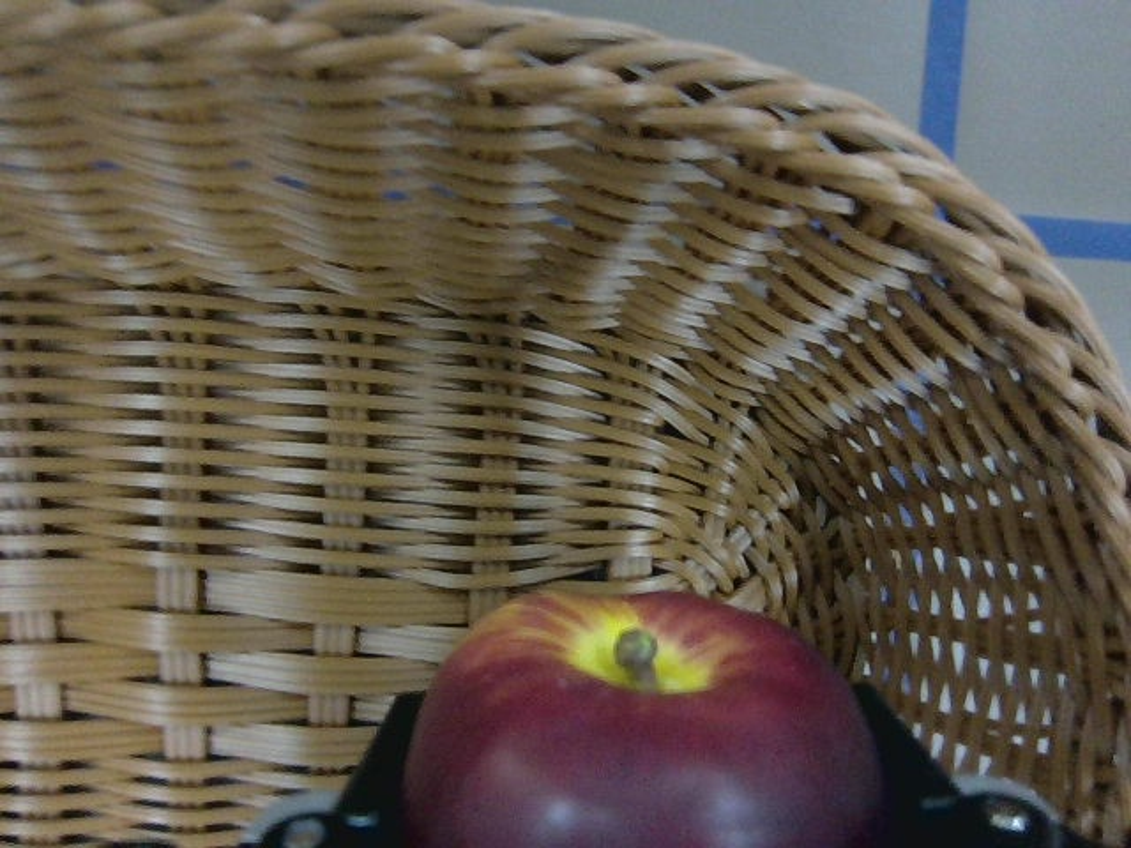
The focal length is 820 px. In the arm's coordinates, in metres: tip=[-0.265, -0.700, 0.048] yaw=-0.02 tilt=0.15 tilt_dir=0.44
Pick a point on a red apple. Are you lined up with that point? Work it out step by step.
Red apple: pixel (661, 719)
Spot straight below the gripper: (629, 719)
Gap right in the image ≈ 0.000 m
Gap up in the image ≈ 0.012 m
Image right, in the arm's axes = (cos(yaw), sin(yaw)) = (cos(-0.02), sin(-0.02)) = (1.000, -0.020)
Image up, in the arm's axes = (-sin(yaw), cos(yaw)) = (0.020, 1.000)
Move = gap right × image right + gap up × image up = 0.000 × (1.000, -0.020) + 0.012 × (0.020, 1.000) = (0.000, 0.012) m
Target = tip + move = (-0.265, -0.700) + (0.000, 0.012) = (-0.265, -0.688) m
Distance to move = √(0.000² + 0.012²) = 0.012 m
Lined up (within 0.02 m)? 0.012 < 0.02, so yes
